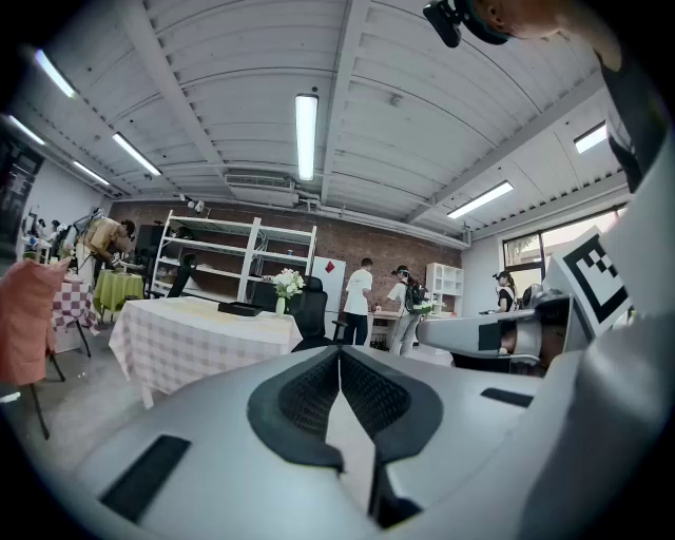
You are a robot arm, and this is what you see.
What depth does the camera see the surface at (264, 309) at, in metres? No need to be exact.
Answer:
1.95m
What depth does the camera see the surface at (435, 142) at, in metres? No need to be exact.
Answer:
1.46m
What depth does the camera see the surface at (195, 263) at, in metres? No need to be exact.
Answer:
1.35m
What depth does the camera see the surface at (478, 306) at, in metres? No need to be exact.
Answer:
2.94m
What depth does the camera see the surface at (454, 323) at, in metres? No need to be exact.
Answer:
0.11m
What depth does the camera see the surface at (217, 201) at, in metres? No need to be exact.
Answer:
2.91m
